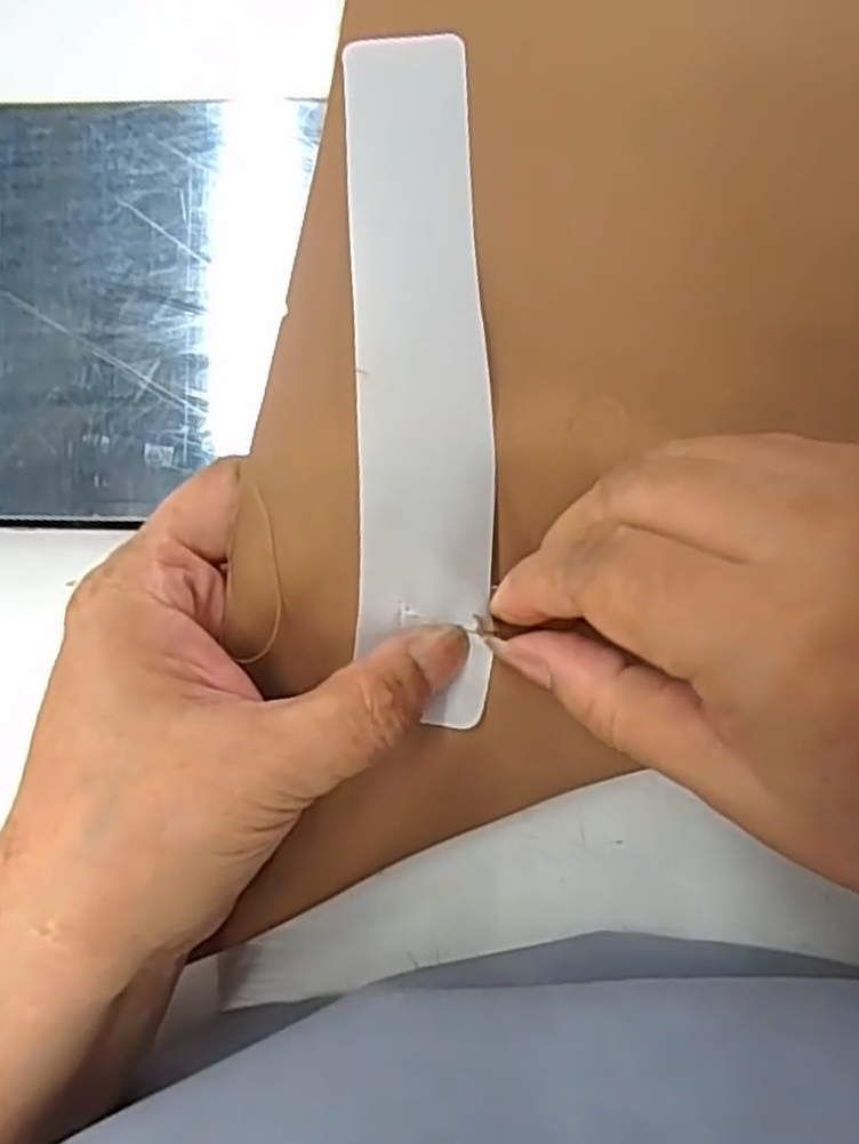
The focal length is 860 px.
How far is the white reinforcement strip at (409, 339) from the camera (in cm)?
22.7
